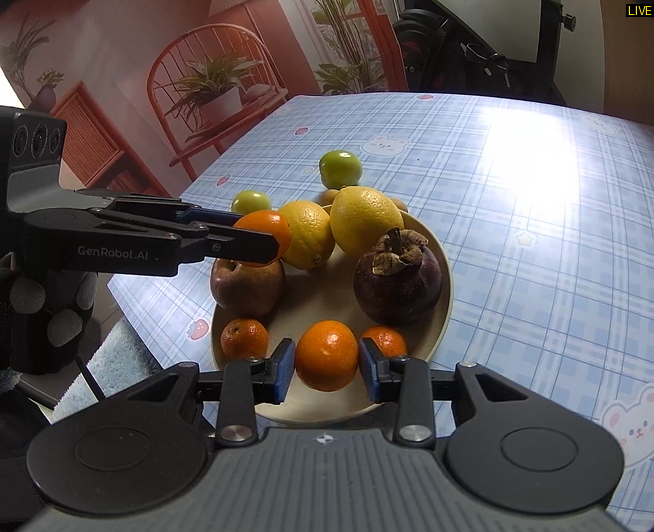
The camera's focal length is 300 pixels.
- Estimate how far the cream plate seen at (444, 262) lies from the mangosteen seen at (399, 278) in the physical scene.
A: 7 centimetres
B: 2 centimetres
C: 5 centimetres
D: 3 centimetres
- C
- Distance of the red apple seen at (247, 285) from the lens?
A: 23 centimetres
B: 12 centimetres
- A
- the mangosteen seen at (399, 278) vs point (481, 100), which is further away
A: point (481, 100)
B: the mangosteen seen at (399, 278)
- A
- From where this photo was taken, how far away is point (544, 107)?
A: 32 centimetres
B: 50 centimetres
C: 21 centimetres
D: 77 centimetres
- A
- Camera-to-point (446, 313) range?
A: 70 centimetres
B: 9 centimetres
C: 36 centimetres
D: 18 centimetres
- D
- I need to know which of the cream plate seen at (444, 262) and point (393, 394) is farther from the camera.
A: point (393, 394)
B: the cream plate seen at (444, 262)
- B
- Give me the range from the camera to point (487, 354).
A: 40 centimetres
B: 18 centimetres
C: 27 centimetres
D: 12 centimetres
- B
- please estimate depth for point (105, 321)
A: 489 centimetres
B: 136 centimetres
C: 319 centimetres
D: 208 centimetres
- B
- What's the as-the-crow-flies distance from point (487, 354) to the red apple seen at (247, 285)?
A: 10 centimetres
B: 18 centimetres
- B
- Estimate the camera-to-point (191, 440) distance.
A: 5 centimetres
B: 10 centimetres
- A
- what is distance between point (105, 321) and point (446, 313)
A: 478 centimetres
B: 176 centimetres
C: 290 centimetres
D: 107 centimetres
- B
